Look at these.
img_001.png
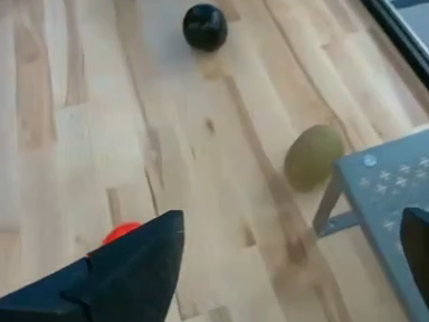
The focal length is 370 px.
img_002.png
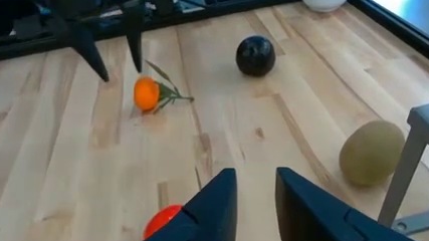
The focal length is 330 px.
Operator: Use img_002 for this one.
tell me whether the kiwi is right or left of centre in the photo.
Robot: right
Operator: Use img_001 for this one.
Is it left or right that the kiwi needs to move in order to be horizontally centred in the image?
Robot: left
